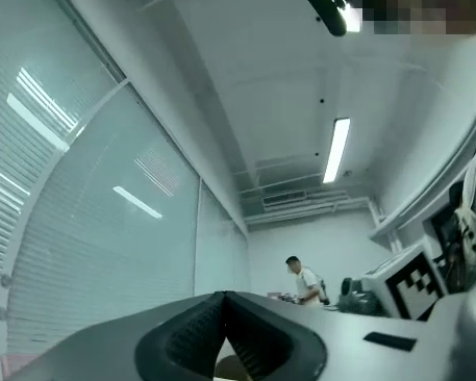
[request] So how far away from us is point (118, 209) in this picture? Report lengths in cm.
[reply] ~61.5 cm
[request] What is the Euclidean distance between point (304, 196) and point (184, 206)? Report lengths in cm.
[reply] ~239.3 cm
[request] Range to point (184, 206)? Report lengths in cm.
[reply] ~120.4 cm
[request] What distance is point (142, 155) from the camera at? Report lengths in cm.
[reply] ~87.3 cm
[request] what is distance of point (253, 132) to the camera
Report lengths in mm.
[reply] ~2388 mm
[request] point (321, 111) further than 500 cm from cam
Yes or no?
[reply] no
